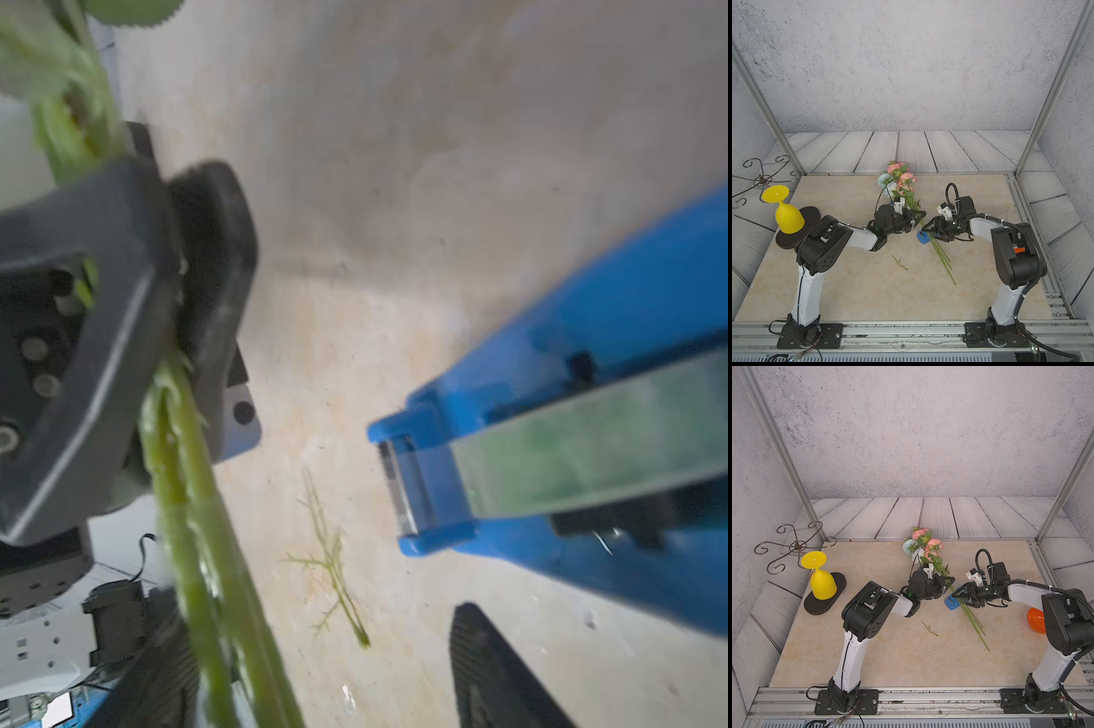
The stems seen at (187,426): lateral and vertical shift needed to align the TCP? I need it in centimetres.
Left 2.6 centimetres, then up 4.2 centimetres
